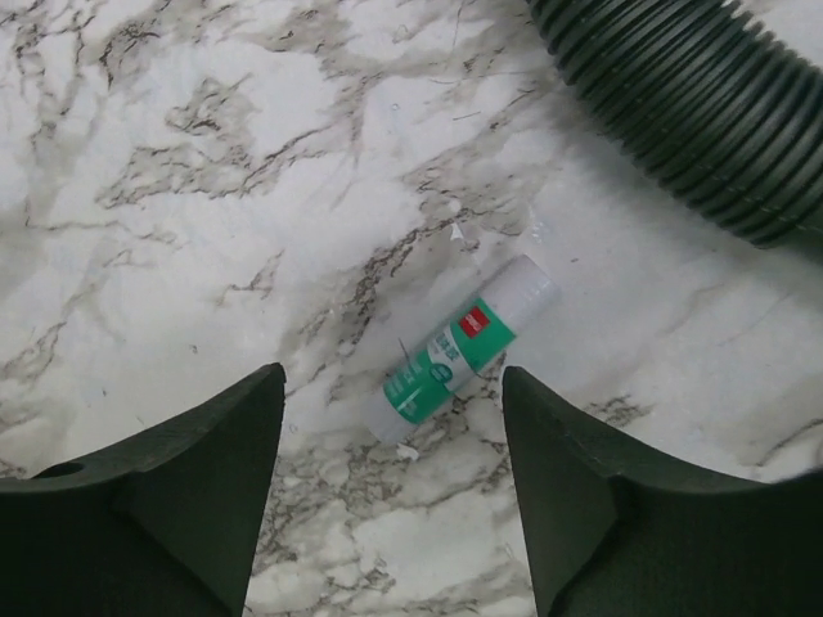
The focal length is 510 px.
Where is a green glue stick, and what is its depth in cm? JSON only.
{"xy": [518, 292], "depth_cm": 17.5}
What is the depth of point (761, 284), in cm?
17.6
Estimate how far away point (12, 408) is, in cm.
21.0
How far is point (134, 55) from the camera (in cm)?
18.3
